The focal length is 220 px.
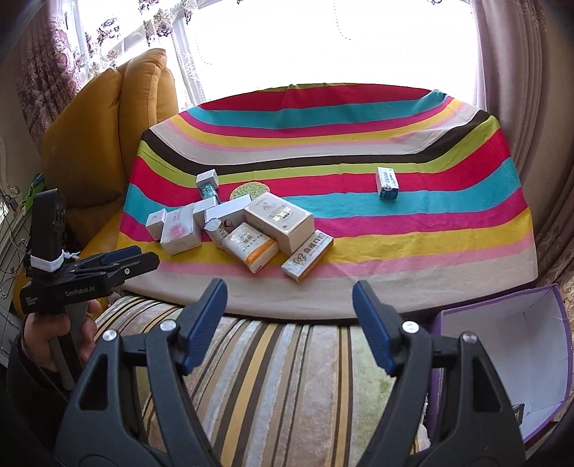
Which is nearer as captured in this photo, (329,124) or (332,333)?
(332,333)

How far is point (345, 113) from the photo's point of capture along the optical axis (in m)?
0.598

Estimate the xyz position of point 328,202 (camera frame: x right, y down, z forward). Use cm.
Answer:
(6.7, -3.8, 38.8)

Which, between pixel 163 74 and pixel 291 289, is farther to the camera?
pixel 163 74

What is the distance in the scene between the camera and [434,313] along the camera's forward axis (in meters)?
0.222

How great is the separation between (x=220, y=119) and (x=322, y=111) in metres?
0.329

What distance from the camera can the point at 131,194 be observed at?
39.0 centimetres

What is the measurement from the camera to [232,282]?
0.300 m

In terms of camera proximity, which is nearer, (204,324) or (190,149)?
(204,324)

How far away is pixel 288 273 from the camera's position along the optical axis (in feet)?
0.943

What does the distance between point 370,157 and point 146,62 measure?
0.666 meters

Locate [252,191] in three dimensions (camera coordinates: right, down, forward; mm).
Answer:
(-74, -63, 421)

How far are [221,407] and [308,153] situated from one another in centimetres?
52.9

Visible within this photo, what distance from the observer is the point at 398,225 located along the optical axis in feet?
1.068

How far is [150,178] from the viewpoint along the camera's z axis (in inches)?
17.52

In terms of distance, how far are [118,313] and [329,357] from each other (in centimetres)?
31.7

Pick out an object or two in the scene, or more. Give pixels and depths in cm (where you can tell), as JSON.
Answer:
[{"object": "mustard-yellow cushion", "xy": [107, 143]}, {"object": "striped cloth", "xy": [358, 143], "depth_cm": 54.6}, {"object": "bright window", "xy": [323, 43]}, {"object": "striped plush seat", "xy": [280, 377], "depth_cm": 16.6}]

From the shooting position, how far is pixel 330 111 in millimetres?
605
